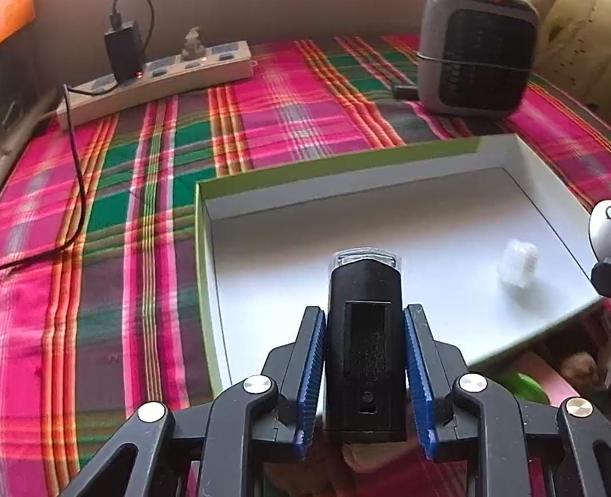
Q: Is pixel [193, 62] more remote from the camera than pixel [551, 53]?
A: No.
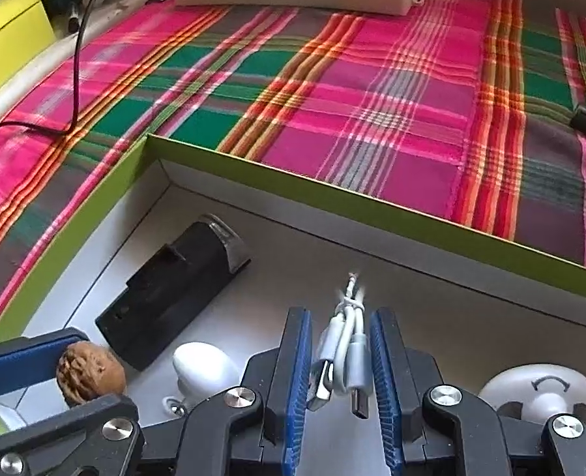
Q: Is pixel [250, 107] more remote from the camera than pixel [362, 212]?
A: Yes.
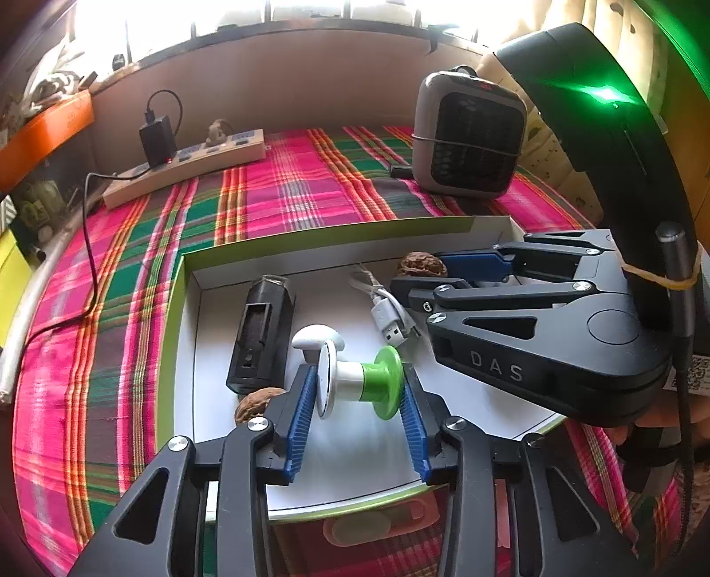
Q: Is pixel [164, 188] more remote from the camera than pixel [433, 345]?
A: Yes.
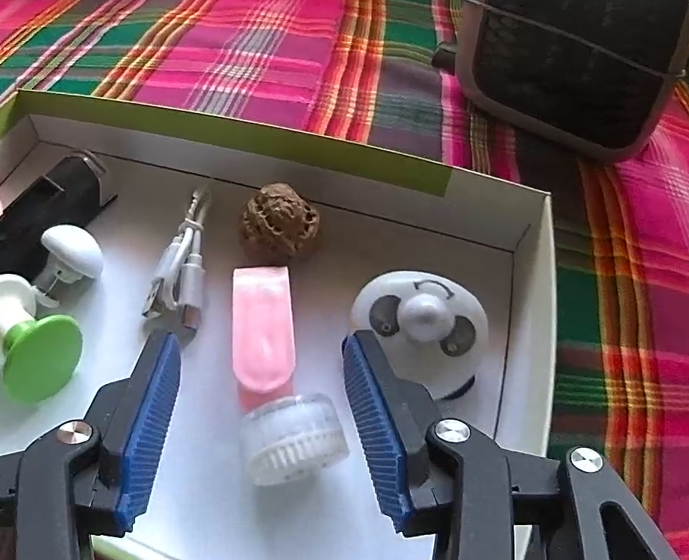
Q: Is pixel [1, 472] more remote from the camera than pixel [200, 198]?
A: No.
